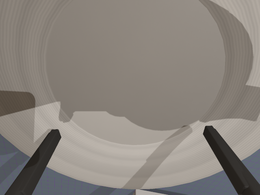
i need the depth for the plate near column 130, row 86 The depth of the plate near column 130, row 86 is 108 millimeters.
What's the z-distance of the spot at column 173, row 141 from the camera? Along the camera's viewing axis, the spot at column 173, row 141 is 133 millimeters out.
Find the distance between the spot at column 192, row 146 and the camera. The spot at column 192, row 146 is at a depth of 130 millimeters.
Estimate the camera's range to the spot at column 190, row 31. The camera is separated from the spot at column 190, row 31 by 89 millimeters.
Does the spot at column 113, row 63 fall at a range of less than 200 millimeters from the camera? yes
